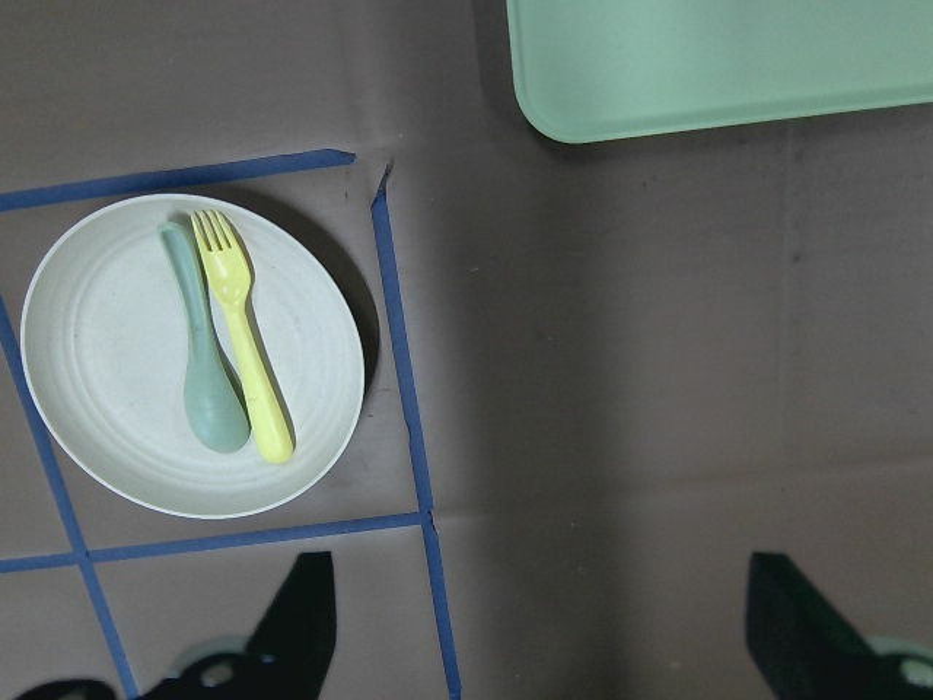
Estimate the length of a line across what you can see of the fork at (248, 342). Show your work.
Physical size ≈ 15.5 cm
Edge pixels: (209, 211), (284, 459)
Apparent size = √((284 − 209)² + (459 − 211)²) = 259 px
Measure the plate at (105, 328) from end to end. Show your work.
Physical size ≈ 19.7 cm
Edge pixels: (49, 250), (333, 462)
Apparent size = √((333 − 49)² + (462 − 250)²) = 354 px
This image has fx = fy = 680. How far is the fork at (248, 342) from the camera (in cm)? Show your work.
Distance = focal length × physical size ÷ apparent size = 680 × 15.5 ÷ 259 = 40.7 cm
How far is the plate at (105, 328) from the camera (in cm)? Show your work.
Distance = focal length × physical size ÷ apparent size = 680 × 19.7 ÷ 354 = 37.8 cm
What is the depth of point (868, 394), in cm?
42.6
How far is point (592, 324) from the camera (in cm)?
41.1
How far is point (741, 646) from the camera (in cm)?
48.2
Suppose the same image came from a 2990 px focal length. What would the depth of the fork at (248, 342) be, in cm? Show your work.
Distance = focal length × physical size ÷ apparent size = 2990 × 15.5 ÷ 259 = 178.9 cm
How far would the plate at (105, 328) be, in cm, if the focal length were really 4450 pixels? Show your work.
Distance = focal length × physical size ÷ apparent size = 4450 × 19.7 ÷ 354 = 247.6 cm
